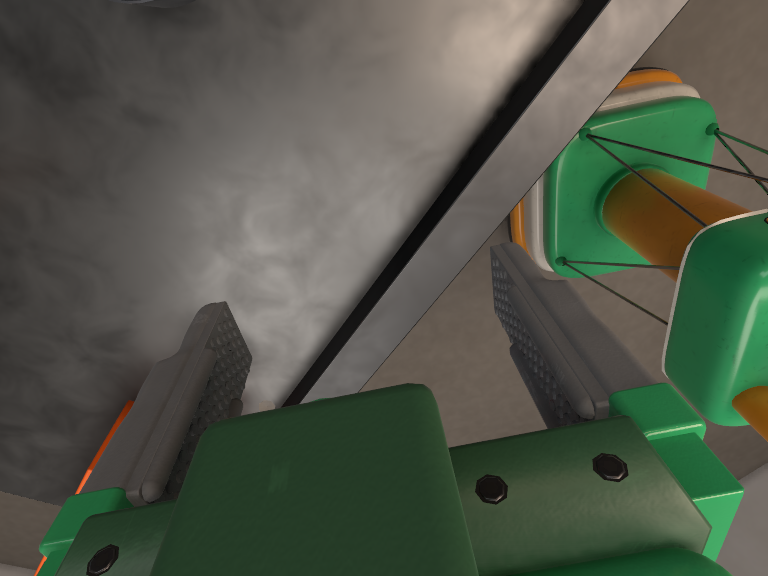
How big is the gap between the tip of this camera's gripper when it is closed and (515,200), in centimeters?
25.8

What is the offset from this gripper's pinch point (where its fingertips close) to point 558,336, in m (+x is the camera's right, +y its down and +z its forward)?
(0.050, 0.005, -0.054)

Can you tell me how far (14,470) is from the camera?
556mm

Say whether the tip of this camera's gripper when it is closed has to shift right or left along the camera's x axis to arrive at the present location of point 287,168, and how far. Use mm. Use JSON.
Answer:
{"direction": "left", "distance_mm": 79}

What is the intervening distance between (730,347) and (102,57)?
741mm

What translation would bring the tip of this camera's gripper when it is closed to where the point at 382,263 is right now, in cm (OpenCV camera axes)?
(0.6, -3.1, 27.9)

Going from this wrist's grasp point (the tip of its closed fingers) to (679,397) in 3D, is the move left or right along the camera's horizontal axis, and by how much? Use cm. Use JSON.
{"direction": "right", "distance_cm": 6.3}

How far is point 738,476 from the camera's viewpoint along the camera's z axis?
221.3cm

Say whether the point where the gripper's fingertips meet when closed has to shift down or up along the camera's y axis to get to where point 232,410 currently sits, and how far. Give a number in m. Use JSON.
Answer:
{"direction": "down", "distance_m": 0.033}

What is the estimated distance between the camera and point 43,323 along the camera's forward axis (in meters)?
0.445

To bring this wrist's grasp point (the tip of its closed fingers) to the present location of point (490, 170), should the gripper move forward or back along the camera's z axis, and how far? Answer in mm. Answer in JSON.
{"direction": "forward", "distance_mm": 196}

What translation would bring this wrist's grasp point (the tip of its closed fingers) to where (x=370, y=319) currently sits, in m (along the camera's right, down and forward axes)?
(-0.006, 0.025, 0.266)

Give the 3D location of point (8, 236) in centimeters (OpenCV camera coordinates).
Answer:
(-34.7, -4.8, 39.4)

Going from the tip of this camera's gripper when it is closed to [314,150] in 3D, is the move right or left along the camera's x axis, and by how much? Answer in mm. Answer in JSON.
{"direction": "left", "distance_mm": 54}

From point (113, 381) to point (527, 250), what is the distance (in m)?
1.073

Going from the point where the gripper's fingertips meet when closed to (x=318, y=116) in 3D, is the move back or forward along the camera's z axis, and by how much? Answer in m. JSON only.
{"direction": "forward", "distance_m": 0.202}

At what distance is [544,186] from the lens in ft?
3.431

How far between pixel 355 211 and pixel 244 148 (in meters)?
0.112

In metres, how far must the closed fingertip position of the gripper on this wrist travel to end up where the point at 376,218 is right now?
0.264

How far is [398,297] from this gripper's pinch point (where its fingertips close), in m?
0.256
